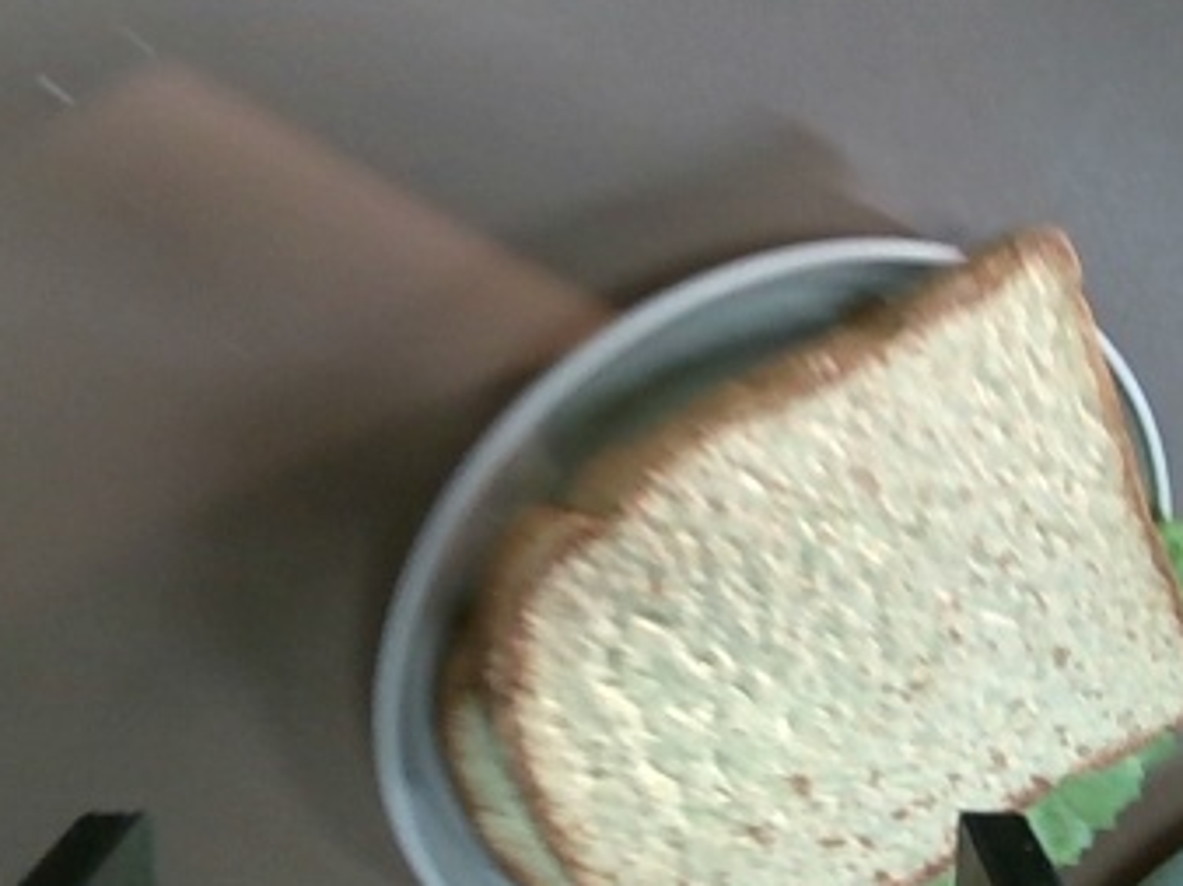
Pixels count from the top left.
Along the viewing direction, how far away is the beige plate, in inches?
11.2 in
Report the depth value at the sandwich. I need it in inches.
11.0 in
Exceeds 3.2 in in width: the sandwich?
yes
